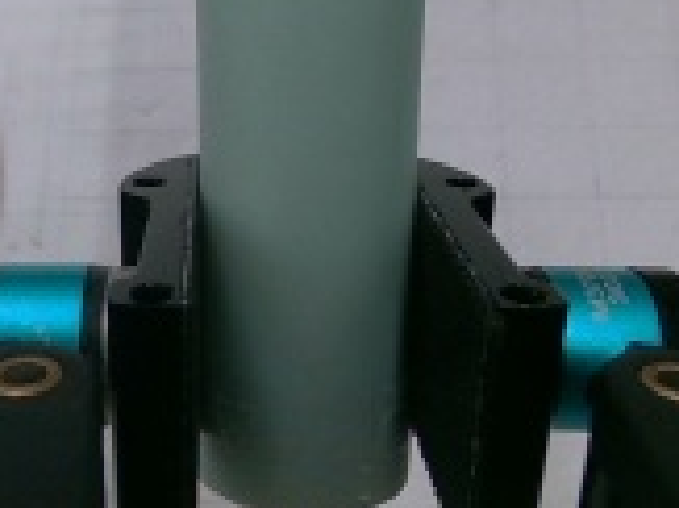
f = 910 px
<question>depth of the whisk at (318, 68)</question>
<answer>8.4 cm</answer>
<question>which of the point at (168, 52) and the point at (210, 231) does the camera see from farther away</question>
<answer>the point at (168, 52)</answer>
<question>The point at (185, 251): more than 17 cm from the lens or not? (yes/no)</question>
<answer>no</answer>
